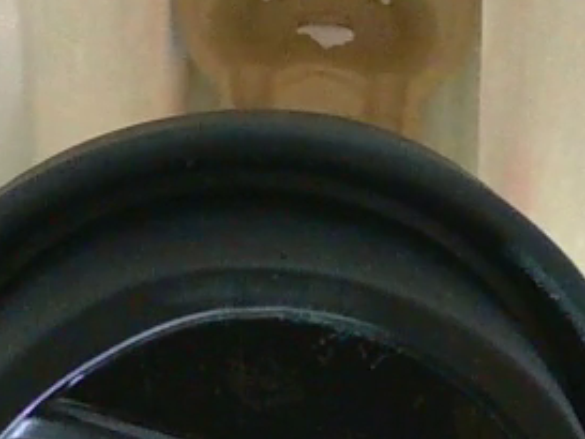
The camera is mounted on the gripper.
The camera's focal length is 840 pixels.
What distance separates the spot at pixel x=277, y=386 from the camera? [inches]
3.1 inches.

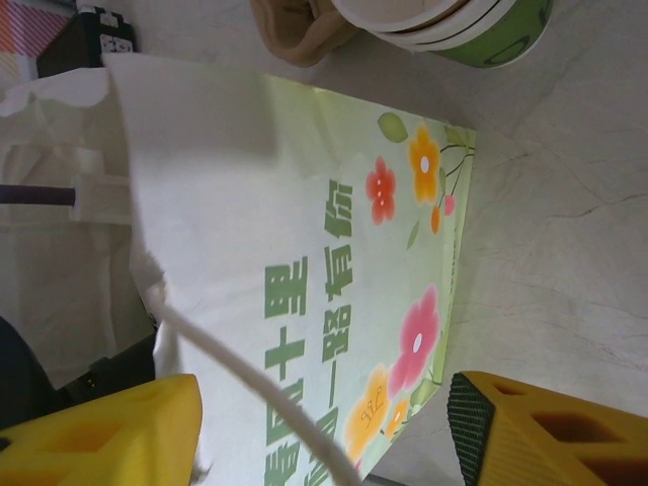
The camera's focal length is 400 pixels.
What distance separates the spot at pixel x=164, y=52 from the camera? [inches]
20.2 inches.

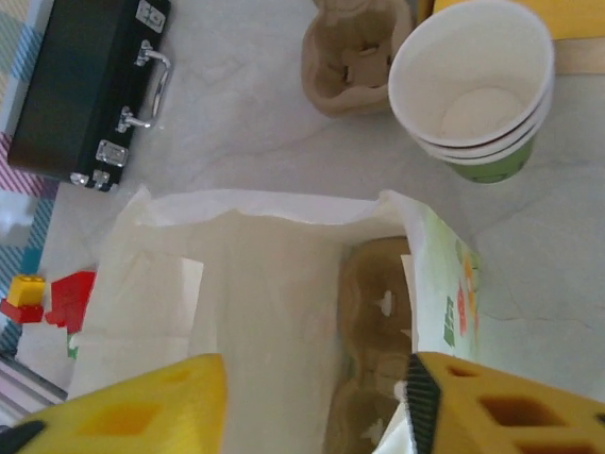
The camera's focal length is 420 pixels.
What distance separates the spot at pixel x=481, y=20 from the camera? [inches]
9.1 inches.

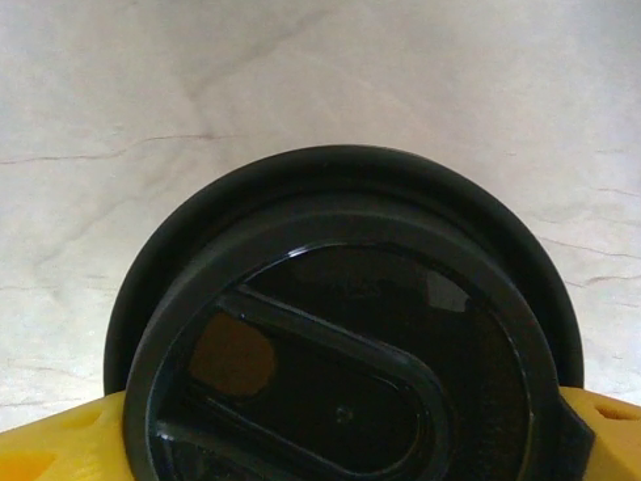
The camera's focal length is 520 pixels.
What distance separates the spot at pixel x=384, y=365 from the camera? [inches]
3.2 inches.

